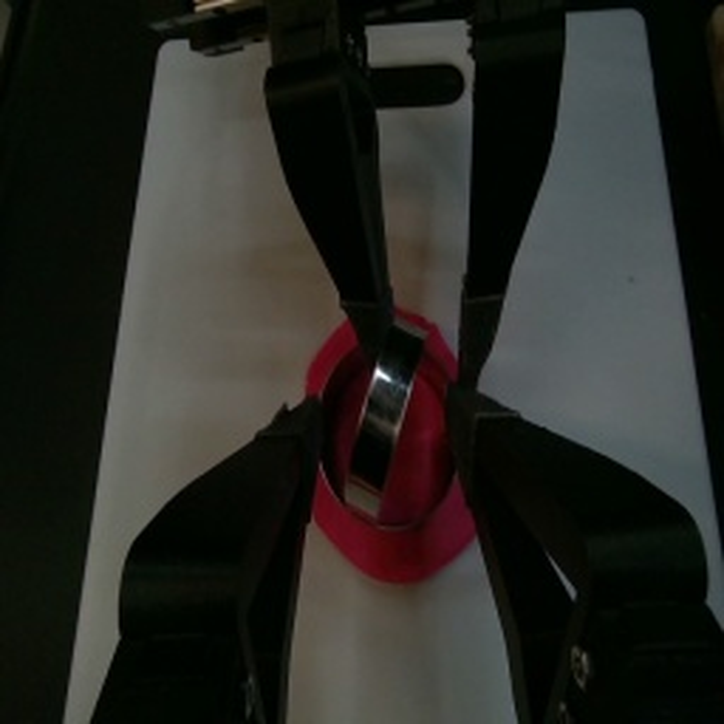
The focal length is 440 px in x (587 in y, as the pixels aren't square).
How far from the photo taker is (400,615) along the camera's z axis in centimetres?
18.6

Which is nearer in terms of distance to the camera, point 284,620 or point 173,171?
point 284,620

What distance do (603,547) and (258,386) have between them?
0.170 m

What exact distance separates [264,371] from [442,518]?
0.099 metres

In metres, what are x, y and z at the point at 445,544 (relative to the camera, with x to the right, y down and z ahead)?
(0.035, 0.055, 0.180)

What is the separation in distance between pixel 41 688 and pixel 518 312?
0.251m

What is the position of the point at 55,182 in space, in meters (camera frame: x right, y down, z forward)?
(-0.178, -0.079, 0.256)

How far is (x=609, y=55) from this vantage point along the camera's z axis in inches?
9.32

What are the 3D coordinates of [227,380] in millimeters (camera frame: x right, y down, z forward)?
(-65, 6, 217)

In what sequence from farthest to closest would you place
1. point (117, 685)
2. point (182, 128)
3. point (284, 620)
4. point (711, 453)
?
point (182, 128), point (711, 453), point (284, 620), point (117, 685)

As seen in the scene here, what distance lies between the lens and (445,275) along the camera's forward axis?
0.218m

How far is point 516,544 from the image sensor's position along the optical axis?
0.368 ft

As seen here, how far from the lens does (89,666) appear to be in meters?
0.194

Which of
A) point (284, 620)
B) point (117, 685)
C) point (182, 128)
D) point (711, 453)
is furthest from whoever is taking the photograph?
point (182, 128)

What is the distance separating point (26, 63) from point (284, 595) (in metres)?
0.318

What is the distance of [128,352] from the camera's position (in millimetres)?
227

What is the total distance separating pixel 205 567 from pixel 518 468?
63mm

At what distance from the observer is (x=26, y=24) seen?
287mm

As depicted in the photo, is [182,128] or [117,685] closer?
[117,685]

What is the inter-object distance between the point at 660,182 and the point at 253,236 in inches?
8.14

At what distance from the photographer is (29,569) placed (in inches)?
8.14

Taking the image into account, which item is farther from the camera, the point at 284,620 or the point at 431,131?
the point at 431,131

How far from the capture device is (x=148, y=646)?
0.070m
